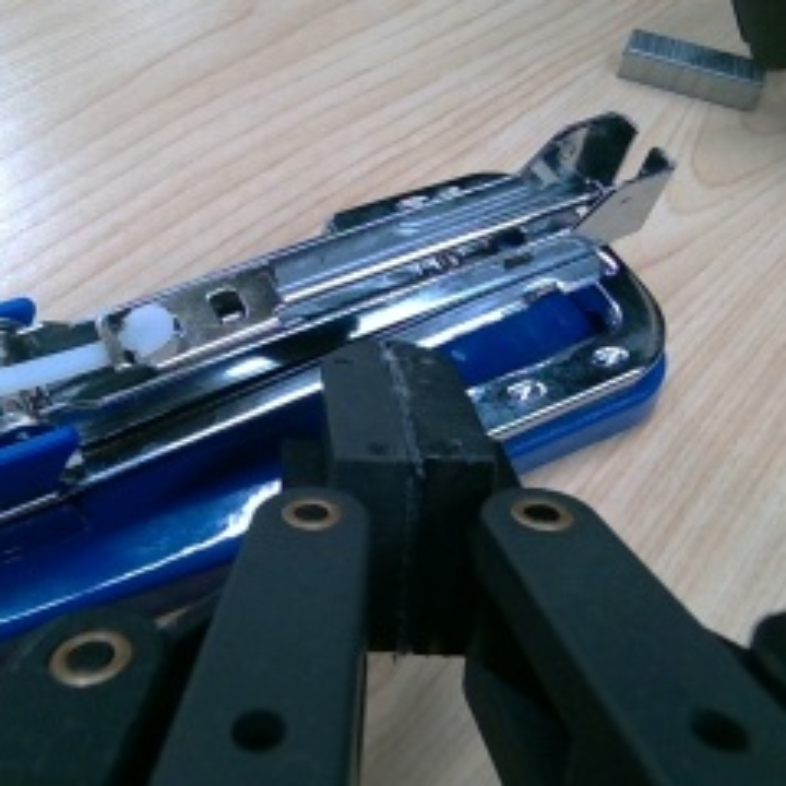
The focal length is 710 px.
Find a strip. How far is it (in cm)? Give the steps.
Location: (692, 67)
Edges: (623, 51), (762, 88)
Span in the image = √((762 − 623)² + (88 − 51)²) = 144 px
Real span ≈ 3.7 cm
Distance from the camera = focal length × real span ÷ span in the image = 710 × 3.7 ÷ 144 = 18.2 cm
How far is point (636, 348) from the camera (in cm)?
12.0
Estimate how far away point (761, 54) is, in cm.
17.4
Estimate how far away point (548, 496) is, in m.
0.072
